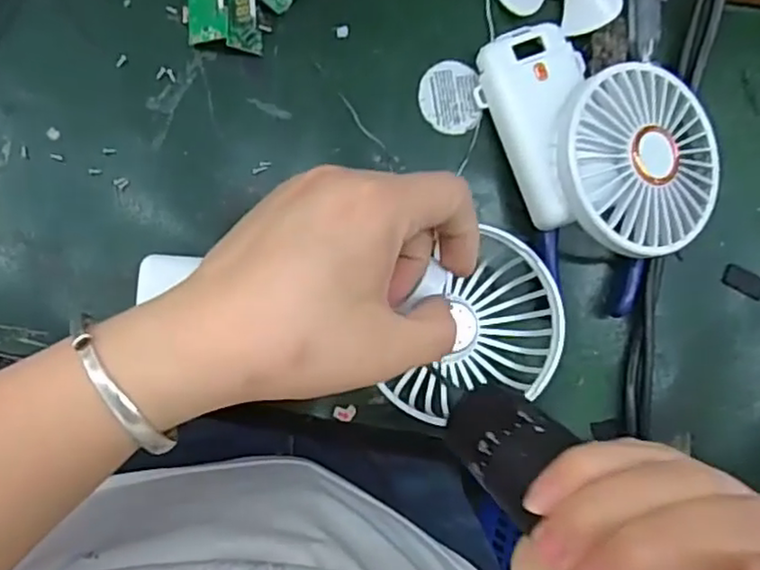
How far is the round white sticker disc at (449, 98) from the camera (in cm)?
31.7
